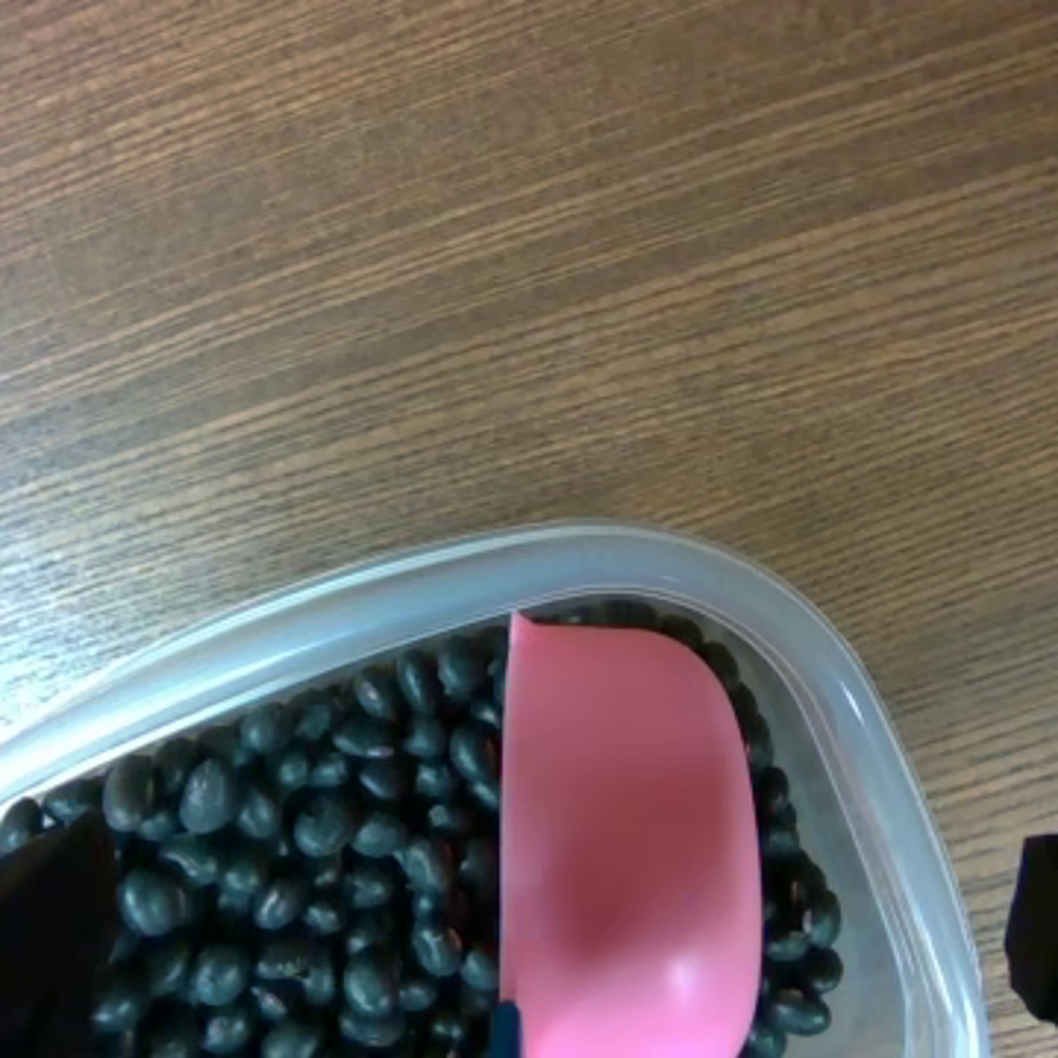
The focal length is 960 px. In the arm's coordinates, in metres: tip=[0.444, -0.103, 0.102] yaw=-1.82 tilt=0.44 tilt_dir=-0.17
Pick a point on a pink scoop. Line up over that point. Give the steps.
Pink scoop: pixel (630, 824)
Going straight down, the gripper lands at: (588, 781)
Error right in the picture ≈ 0.006 m
Error up in the picture ≈ -0.006 m
Picture right, in the arm's axes = (cos(yaw), sin(yaw)) = (cos(-1.82), sin(-1.82)) = (-0.247, -0.969)
Picture up, in the arm's axes = (-sin(yaw), cos(yaw)) = (0.969, -0.247)
Move = error right × picture right + error up × picture up = 0.006 × (-0.247, -0.969) + (-0.006) × (0.969, -0.247) = (-0.007, -0.004) m
Goal = tip + move = (0.444, -0.103) + (-0.007, -0.004) = (0.437, -0.107) m
Distance to move = √((-0.007)² + (-0.004)²) = 0.008 m
Lined up to begin with (within 0.02 m)? 0.008 < 0.02, so yes
